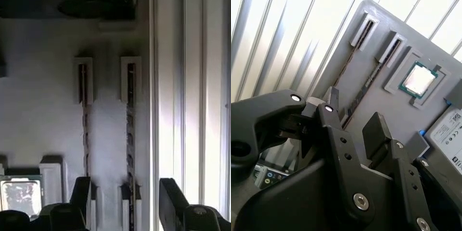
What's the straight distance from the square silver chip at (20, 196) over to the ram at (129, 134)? about 4.0 inches
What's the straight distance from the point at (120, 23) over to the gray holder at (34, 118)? about 4.1 inches
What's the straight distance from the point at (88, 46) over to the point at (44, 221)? about 6.3 inches
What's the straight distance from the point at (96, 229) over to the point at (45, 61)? about 5.8 inches
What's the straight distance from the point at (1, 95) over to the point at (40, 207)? about 3.8 inches
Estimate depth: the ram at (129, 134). about 10.0 inches
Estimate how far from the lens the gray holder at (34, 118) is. about 9.9 inches
